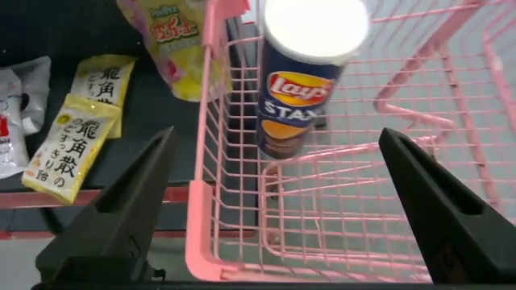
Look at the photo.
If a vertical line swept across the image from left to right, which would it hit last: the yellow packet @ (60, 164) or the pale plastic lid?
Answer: the pale plastic lid
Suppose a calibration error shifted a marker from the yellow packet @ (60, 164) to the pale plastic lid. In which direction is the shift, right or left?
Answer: right
